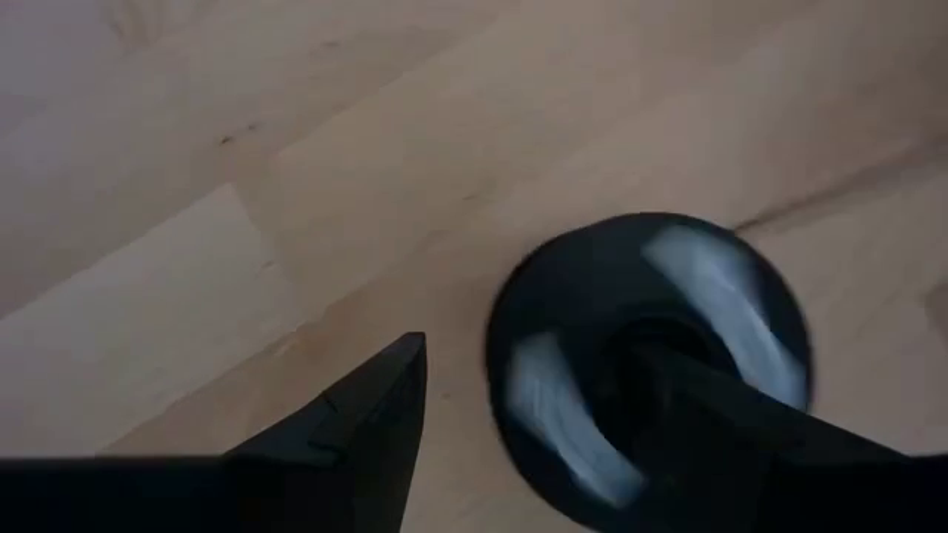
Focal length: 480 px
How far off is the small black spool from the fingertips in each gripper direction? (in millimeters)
right 17 millimetres / up 19 millimetres / back 7 millimetres
